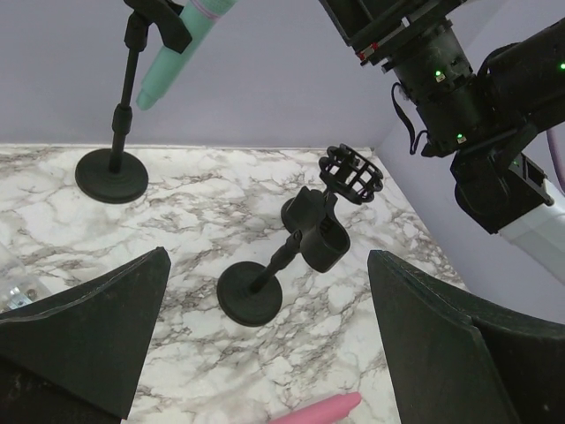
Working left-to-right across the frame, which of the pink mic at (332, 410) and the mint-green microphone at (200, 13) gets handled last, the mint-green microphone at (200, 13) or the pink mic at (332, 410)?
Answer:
The pink mic.
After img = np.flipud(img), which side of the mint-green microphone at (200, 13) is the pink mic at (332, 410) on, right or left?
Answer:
Right.
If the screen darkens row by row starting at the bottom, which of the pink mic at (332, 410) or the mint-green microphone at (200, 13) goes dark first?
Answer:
The pink mic.
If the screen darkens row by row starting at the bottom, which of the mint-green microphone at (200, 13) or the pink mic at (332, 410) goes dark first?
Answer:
The pink mic.
